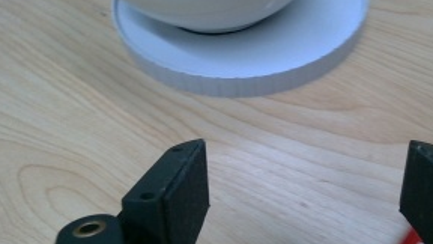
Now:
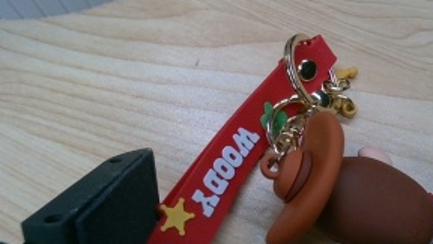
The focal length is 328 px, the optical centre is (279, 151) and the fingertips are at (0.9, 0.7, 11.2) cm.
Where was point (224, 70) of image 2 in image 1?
[393, 165]
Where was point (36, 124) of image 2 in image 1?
[243, 193]
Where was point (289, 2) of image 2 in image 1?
out of view
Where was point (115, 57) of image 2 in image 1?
[301, 142]
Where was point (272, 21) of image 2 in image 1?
[428, 126]
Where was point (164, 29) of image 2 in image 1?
[338, 121]
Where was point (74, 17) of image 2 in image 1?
[261, 100]
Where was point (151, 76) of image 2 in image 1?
[333, 163]
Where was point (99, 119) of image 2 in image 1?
[295, 197]
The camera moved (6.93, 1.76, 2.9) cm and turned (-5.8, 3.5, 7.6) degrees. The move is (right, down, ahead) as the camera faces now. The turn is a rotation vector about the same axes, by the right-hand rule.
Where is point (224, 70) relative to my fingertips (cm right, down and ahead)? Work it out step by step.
Match in image 1: (393, 165)
Lens distortion: small
Corrected for the turn = (393, 165) rotated by (5.8, -3.5, -7.6) degrees = (370, 118)
Shift in x = 370 - 224 = 146 px
Pixels from centre = 370 - 279 = 91 px
Depth = (focal length * move right - pixels from centre * move ahead) / shift = (328 * 6.93 - 91 * 2.9) / 146 = (2273.04 - 263.9) / 146 = 2009.14 / 146 = 13.8 cm
Right of the camera = (x - centre x) * depth / focal length = (224 - 279) * 13.8 / 328 = -2.3 cm
Down from the camera = (y - centre y) * depth / focal length = (70 - 151) * 13.8 / 328 = -3.4 cm
From the fingertips = (right, down, depth) - fingertips = (-2.3, -3.4, 13.8) - (0.9, 0.7, 11.2) = (-3.2, -4.1, 2.6) cm
Between the fingers? no
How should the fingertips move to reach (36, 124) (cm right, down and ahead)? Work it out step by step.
Match in image 1: (243, 193)
Lens distortion: small
Corrected for the turn = (243, 193) rotated by (5.8, -3.5, -7.6) degrees = (227, 166)
Shift in x = 227 - 36 = 191 px
Pixels from centre = 227 - 279 = -52 px
Depth = (focal length * move right - pixels from centre * move ahead) / shift = (328 * 6.93 - (-52) * 2.9) / 191 = (2273.04 - (-150.8)) / 191 = 2423.84 / 191 = 12.7 cm
Right of the camera = (x - centre x) * depth / focal length = (36 - 279) * 12.7 / 328 = -9.4 cm
Down from the camera = (y - centre y) * depth / focal length = (124 - 151) * 12.7 / 328 = -1.0 cm
From the fingertips = (right, down, depth) - fingertips = (-9.4, -1.0, 12.7) - (0.9, 0.7, 11.2) = (-10.3, -1.7, 1.5) cm
Between the fingers? no
